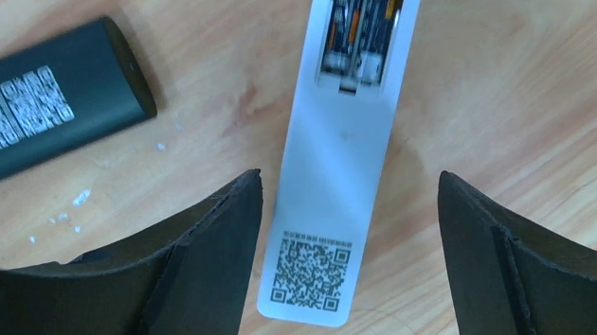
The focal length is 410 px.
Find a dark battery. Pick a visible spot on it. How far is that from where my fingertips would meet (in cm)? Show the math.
Where the fingertips would meet: pixel (349, 179), depth ~ 14.9 cm
Dark battery: pixel (60, 95), depth ~ 14.0 cm
Ahead = object depth - fingertip depth = 14.0 - 14.9 = -0.9 cm
Right of the fingertips ~ -9.9 cm
Down from the fingertips ~ -3.0 cm
Straight-line distance = sqrt(ahead**2 + right**2 + down**2) = sqrt((-0.9)**2 + (-9.9)**2 + (-3.0)**2) = 10.4 cm
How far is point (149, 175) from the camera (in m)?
0.161
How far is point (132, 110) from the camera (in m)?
0.143
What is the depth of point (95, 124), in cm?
14.3
